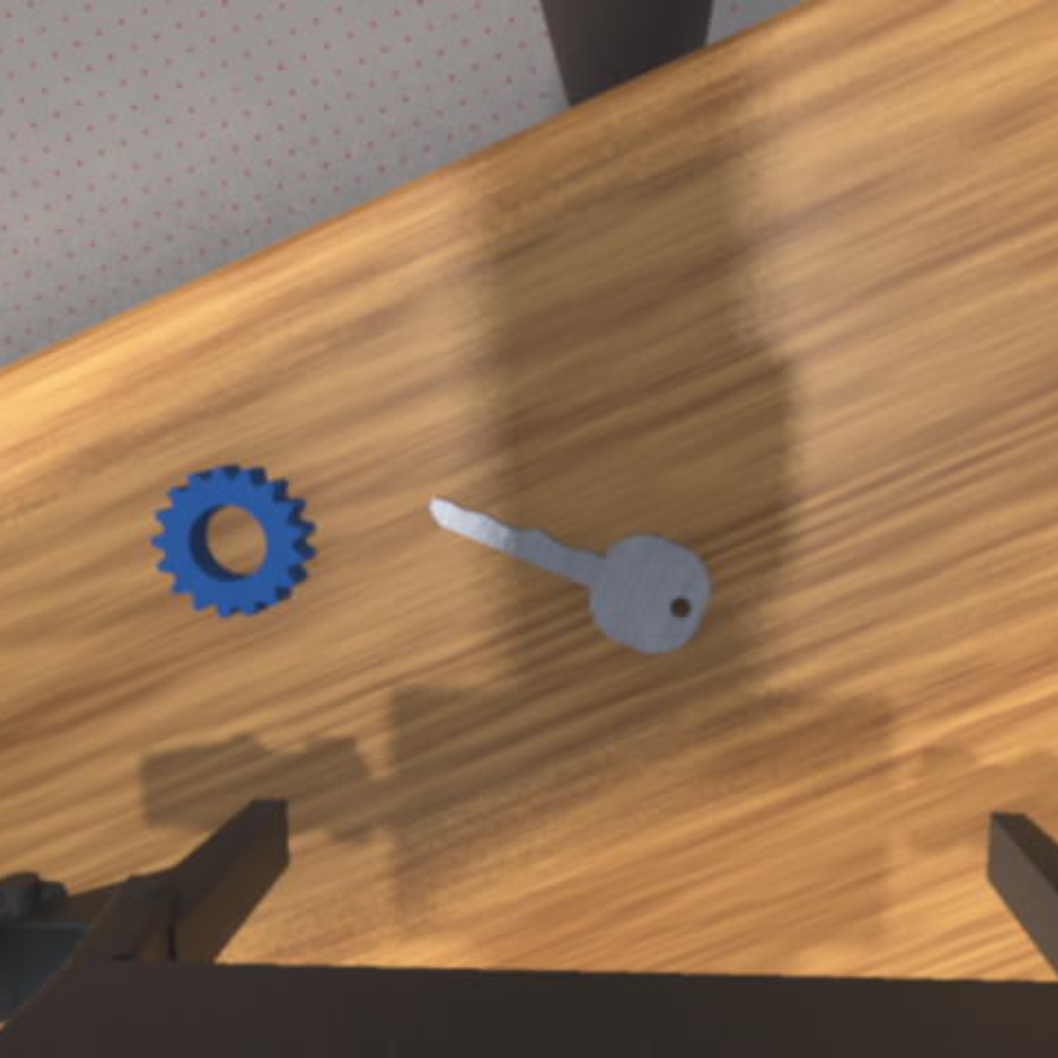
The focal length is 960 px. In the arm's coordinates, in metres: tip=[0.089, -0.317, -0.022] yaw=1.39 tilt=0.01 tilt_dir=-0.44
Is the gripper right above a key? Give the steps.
Key: pixel (613, 578)
Going straight down, the gripper lands at: (638, 745)
Gap right in the picture ≈ -0.005 m
Gap up in the picture ≈ 0.033 m
Picture right, in the arm's axes = (cos(yaw), sin(yaw)) = (cos(1.39), sin(1.39)) = (0.180, 0.984)
Picture up, in the arm's axes = (-sin(yaw), cos(yaw)) = (-0.984, 0.180)
Move = gap right × picture right + gap up × picture up = -0.005 × (0.180, 0.984) + 0.033 × (-0.984, 0.180) = (-0.033, 0.001) m
New position = tip + move = (0.089, -0.317) + (-0.033, 0.001) = (0.056, -0.316) m
Distance to move = √((-0.033)² + 0.001²) = 0.033 m
Lined up (within 0.02 m)? 0.033 ≥ 0.02, so no
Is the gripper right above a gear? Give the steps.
Gear: pixel (206, 567)
Going straight down, the gripper lands at: (638, 745)
Gap right in the picture ≈ -0.079 m
Gap up in the picture ≈ 0.034 m
Picture right, in the arm's axes = (cos(yaw), sin(yaw)) = (cos(1.39), sin(1.39)) = (0.180, 0.984)
Picture up, in the arm's axes = (-sin(yaw), cos(yaw)) = (-0.984, 0.180)
Move = gap right × picture right + gap up × picture up = -0.079 × (0.180, 0.984) + 0.034 × (-0.984, 0.180) = (-0.048, -0.072) m
New position = tip + move = (0.089, -0.317) + (-0.048, -0.072) = (0.041, -0.389) m
Distance to move = √((-0.048)² + (-0.072)²) = 0.087 m
Lined up (within 0.02 m)? 0.087 ≥ 0.02, so no
